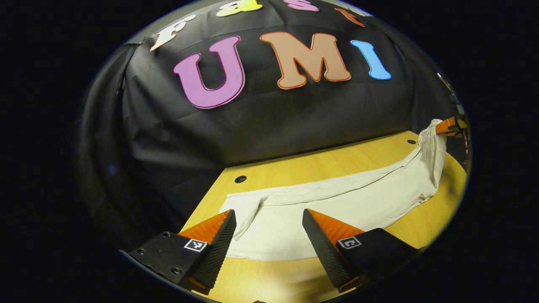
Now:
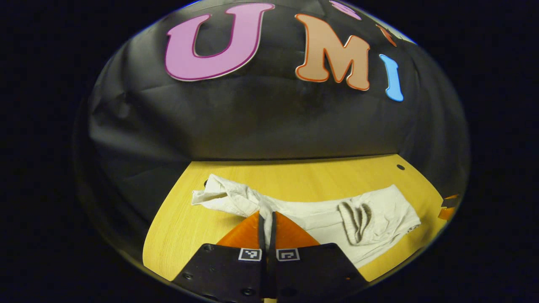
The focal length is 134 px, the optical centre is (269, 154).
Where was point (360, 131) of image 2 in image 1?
[357, 117]
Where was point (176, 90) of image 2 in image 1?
[202, 116]
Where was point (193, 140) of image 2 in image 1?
[223, 149]
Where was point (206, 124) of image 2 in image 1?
[229, 136]
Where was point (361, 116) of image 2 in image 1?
[353, 103]
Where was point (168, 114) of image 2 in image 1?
[200, 133]
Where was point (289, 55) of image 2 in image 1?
[270, 72]
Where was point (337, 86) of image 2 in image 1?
[319, 84]
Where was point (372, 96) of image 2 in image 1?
[357, 82]
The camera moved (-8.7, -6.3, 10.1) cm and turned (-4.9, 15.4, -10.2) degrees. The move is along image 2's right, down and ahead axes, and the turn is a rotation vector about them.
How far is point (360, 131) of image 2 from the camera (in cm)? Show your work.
Match in image 1: (357, 117)
Lens distortion: too large to triangulate
Depth: about 42.8 cm
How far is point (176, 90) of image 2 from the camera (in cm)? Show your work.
Match in image 1: (202, 116)
Lens distortion: too large to triangulate
Depth: about 25.3 cm
